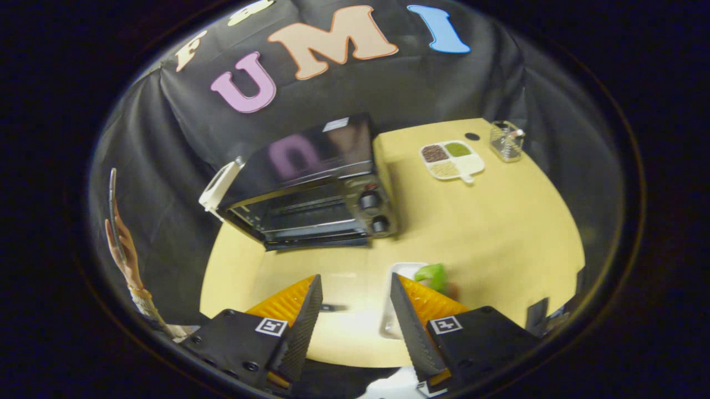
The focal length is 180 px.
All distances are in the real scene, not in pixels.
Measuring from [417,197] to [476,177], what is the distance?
172 mm

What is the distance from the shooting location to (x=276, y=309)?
0.081 metres

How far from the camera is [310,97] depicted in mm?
532

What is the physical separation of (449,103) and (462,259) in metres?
0.629

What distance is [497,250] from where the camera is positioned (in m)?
0.263

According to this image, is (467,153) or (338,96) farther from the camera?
(338,96)

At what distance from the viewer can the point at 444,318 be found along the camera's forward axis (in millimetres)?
65

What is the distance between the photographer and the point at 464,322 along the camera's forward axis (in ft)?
0.188

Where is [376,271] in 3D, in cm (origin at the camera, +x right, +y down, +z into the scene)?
(3.2, 13.8, 32.0)

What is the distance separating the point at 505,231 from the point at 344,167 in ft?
1.114

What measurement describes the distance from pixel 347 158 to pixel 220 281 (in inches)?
22.58

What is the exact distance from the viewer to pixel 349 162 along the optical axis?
23.6cm

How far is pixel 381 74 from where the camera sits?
0.451 meters

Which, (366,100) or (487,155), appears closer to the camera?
(487,155)

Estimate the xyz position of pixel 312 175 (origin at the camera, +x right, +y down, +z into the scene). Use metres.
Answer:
(-0.065, -0.050, 0.241)

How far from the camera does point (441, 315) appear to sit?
75 mm

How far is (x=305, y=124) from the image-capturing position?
63.8cm

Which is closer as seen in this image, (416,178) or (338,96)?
(416,178)

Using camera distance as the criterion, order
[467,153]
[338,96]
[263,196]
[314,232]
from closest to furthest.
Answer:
1. [263,196]
2. [314,232]
3. [467,153]
4. [338,96]

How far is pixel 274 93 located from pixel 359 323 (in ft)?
2.717

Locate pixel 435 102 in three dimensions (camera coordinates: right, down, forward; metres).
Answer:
(0.283, -0.447, 0.531)

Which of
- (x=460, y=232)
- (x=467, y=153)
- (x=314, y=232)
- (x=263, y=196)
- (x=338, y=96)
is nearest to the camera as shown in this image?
(x=263, y=196)

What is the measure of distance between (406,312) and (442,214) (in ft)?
1.025
